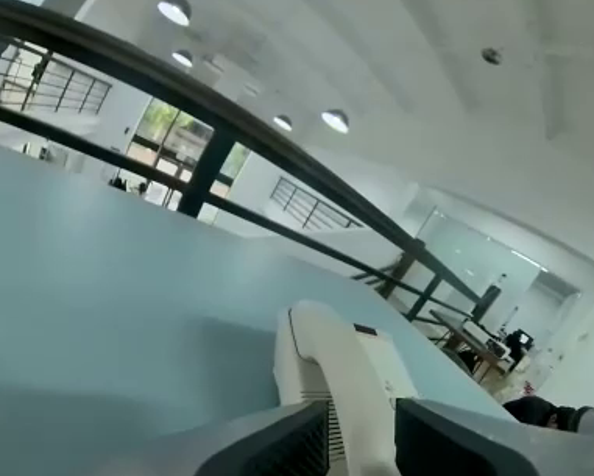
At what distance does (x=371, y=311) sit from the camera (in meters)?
0.607

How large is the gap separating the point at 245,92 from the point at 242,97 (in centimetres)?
16.0

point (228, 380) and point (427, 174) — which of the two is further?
point (427, 174)

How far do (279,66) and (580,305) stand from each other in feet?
25.045

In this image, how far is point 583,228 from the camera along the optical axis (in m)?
1.458

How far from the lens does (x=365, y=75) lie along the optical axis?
4.118 metres

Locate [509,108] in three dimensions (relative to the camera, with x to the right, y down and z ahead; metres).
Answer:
(2.904, -2.116, 2.433)

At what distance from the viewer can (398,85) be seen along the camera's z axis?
382.1 cm

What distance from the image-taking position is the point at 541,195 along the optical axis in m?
1.980

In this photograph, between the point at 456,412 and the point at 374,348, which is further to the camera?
the point at 374,348

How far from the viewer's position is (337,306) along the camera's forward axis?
0.506 meters

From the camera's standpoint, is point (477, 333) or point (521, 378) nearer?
point (477, 333)

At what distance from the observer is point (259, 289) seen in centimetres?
40.7

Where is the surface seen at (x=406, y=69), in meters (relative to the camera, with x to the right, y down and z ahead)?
(1.630, -2.958, 3.394)

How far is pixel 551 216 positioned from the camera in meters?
1.832

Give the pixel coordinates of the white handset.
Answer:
(357, 473)

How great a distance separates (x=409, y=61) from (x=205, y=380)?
4631 mm

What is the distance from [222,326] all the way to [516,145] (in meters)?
4.072
